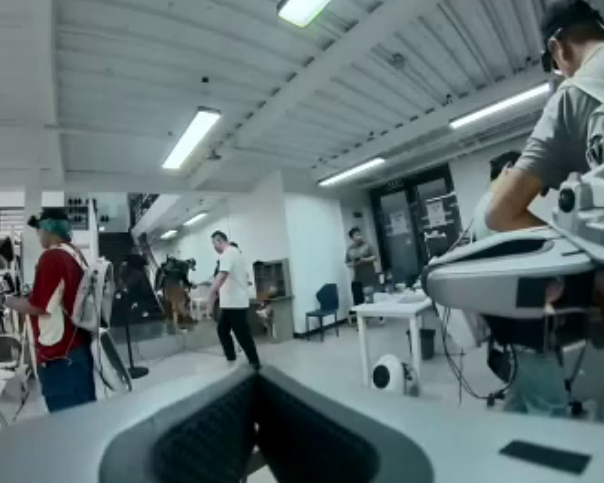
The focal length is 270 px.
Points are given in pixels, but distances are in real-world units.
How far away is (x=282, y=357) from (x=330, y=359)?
62.2 centimetres

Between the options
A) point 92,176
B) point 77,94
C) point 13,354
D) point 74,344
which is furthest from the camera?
point 92,176

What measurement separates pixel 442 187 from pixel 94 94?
531.3 centimetres

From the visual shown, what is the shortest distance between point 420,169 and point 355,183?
121.4 centimetres

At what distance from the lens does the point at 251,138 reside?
2.867m

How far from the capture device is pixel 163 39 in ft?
4.865

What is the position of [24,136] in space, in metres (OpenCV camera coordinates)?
(-2.890, -1.127, 1.890)

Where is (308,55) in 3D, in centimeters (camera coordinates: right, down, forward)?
(10.4, -152.2, 201.6)

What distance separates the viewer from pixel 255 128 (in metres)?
2.785

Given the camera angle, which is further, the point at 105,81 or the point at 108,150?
the point at 108,150

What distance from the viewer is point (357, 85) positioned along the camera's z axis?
2543mm

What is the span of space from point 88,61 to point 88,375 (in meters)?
2.179

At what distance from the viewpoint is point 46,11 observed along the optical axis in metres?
0.792

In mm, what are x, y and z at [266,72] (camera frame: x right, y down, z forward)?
(-262, -1458, 2118)

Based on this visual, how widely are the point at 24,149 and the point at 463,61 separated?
4.838 meters

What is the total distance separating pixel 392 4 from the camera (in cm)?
147.9

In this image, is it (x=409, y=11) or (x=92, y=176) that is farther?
(x=92, y=176)

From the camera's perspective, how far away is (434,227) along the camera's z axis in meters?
4.984

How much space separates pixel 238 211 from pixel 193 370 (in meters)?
3.001

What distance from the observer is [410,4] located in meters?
1.414

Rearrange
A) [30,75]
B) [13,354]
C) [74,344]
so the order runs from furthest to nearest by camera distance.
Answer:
[13,354] > [30,75] > [74,344]

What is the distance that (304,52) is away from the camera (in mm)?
1964

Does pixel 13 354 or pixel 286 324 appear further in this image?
pixel 286 324
